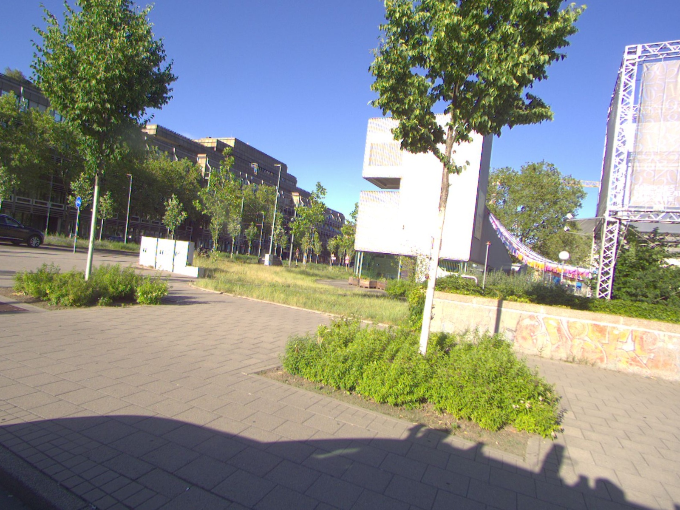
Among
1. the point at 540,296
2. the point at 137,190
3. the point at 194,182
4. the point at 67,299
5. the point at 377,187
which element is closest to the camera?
the point at 67,299

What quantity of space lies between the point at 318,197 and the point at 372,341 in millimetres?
32944

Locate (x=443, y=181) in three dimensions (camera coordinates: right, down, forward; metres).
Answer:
(1.30, -0.89, 5.40)

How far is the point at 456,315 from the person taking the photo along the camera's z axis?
8854 mm

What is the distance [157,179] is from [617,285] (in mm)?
67544

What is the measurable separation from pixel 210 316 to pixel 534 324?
619 cm

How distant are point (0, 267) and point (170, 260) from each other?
7046 mm

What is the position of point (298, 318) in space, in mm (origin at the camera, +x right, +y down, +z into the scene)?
(-901, 1331, 9043)

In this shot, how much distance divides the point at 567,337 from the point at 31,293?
32.8ft

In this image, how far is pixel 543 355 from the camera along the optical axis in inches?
319

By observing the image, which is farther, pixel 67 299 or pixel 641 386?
pixel 67 299

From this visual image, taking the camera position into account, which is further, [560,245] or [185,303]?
[560,245]

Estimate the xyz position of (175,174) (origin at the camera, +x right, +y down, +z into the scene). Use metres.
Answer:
(-29.39, -13.81, 73.46)

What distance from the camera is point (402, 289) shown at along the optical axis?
23.9 metres

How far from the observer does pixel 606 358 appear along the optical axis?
7.68 meters

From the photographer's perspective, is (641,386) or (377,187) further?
(377,187)

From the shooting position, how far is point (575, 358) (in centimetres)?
787

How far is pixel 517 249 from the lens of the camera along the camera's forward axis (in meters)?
30.5

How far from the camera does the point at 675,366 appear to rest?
7.26 metres

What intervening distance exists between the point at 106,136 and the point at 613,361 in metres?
10.7

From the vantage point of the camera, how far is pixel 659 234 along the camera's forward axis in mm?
17097

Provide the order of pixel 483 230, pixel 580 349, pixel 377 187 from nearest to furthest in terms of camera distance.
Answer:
pixel 580 349 → pixel 483 230 → pixel 377 187

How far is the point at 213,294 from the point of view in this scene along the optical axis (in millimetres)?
11431
